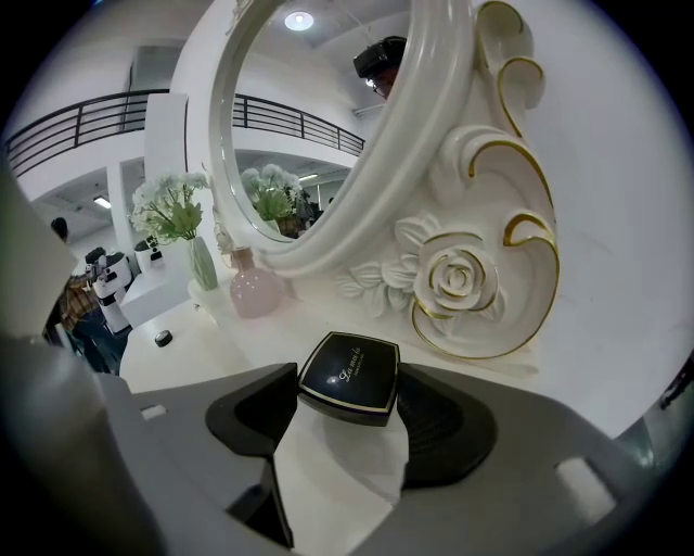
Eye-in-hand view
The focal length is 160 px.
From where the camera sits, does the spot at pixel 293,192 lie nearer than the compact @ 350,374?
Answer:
No.
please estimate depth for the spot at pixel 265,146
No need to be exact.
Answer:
275 centimeters.
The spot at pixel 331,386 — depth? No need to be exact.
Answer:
8 centimeters.
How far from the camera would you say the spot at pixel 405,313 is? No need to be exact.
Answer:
16 centimeters.
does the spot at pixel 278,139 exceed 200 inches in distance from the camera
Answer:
No.
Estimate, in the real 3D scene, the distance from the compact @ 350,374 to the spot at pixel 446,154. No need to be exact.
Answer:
16 centimeters.
